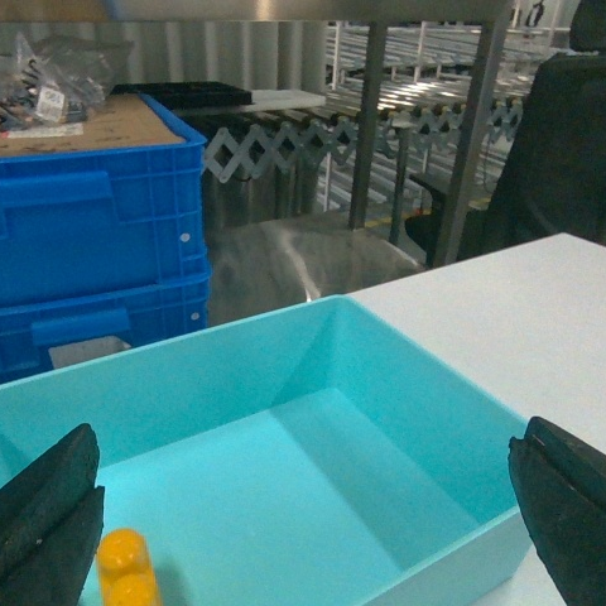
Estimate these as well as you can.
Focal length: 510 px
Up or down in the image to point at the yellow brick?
Down.

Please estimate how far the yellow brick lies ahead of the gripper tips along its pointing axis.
~9.7 cm.

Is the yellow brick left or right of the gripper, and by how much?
Left 8.6 cm.

